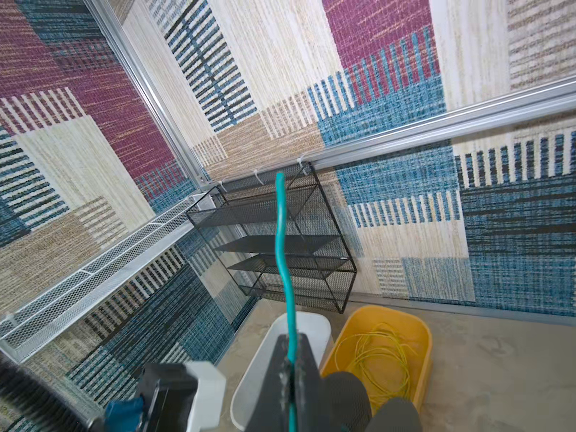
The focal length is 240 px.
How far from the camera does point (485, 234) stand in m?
0.45

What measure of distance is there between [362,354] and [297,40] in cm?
58.1

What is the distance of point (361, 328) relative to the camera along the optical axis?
53.7 cm

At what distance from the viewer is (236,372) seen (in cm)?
62.8

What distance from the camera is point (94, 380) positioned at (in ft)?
1.75

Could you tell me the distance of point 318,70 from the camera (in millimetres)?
425

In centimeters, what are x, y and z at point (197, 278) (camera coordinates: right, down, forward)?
(-27.1, 17.6, 73.8)

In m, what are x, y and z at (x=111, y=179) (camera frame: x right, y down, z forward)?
(-0.423, -0.082, 0.589)

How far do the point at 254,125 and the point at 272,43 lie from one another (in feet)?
0.53

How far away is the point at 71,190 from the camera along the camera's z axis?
52.9 centimetres

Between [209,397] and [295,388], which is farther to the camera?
[209,397]

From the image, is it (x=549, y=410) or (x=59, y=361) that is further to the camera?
(x=59, y=361)

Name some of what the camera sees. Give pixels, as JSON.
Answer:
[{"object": "teal cable", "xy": [281, 231]}]

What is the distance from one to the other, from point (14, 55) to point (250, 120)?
0.46 meters

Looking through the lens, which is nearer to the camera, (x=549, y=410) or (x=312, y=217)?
(x=549, y=410)

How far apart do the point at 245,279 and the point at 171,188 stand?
13.93 inches

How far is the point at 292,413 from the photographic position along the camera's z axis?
2.77 inches

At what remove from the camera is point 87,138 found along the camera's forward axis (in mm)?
557
